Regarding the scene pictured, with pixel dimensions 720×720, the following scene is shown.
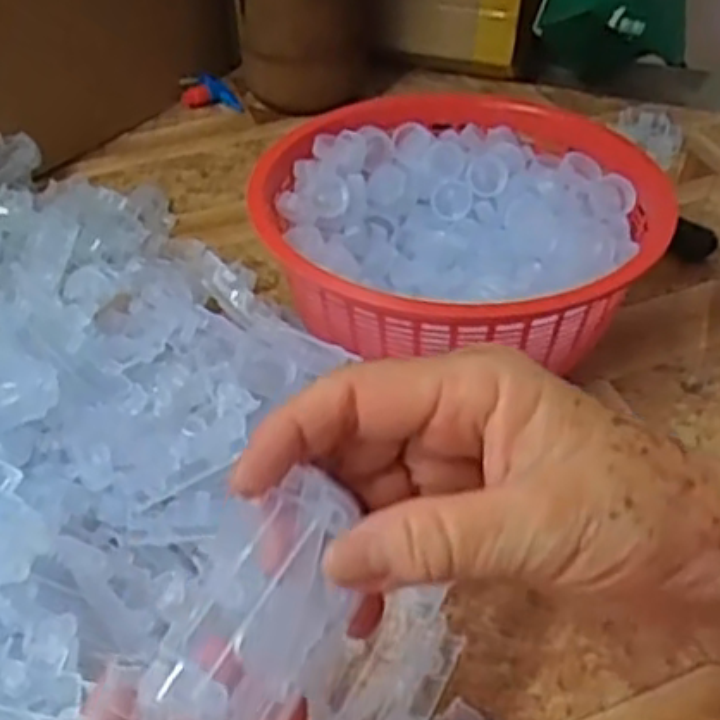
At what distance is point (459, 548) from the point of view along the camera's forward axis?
256 millimetres

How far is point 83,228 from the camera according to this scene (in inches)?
20.99

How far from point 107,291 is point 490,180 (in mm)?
200

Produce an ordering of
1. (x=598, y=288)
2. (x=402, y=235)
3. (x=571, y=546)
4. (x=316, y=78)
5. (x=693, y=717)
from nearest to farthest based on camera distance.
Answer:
(x=571, y=546)
(x=693, y=717)
(x=598, y=288)
(x=402, y=235)
(x=316, y=78)

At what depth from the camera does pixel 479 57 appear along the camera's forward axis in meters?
0.768

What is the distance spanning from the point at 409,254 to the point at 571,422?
0.760 feet

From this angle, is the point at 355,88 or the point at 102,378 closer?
the point at 102,378

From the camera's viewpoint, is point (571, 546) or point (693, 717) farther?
point (693, 717)

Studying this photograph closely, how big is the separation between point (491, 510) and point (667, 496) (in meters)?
0.047

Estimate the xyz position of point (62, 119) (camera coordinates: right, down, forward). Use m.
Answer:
(-0.195, -0.158, 0.649)

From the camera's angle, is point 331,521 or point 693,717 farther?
point 693,717

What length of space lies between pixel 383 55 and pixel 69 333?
0.428m

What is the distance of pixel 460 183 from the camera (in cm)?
51.7

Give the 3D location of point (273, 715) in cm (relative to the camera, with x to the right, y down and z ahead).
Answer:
(-2.2, 8.8, 25.6)

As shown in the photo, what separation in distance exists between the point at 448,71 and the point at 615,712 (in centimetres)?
54.7

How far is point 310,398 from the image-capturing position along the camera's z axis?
0.914 ft

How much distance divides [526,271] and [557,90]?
0.360 m

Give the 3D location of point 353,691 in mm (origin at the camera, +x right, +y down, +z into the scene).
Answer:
(-2, 114, 358)

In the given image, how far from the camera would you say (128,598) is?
1.091 ft

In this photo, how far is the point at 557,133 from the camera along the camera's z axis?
0.537 meters

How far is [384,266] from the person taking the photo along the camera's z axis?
0.481m

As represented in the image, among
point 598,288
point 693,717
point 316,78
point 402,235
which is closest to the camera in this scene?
point 693,717

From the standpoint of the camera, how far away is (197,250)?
0.558 meters
